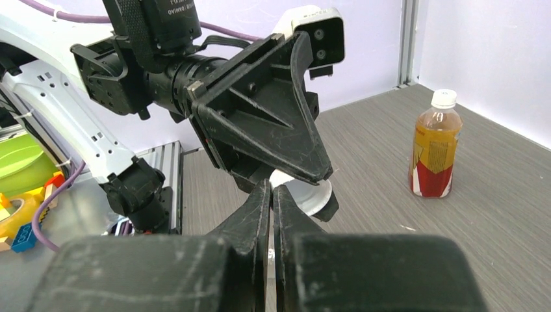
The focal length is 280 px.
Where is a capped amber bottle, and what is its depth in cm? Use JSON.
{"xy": [435, 147], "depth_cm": 42.3}
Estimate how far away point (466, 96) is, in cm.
69.0
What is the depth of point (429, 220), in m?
0.455
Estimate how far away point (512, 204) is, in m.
0.447
